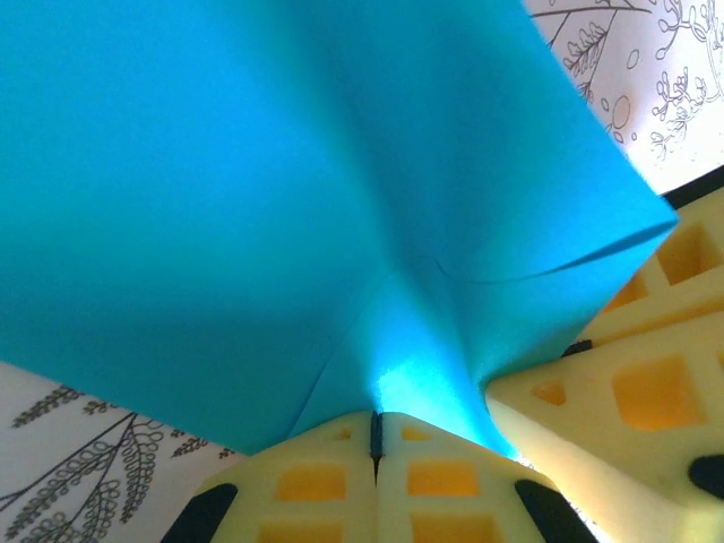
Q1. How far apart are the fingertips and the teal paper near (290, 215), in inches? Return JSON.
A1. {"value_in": 2.0}

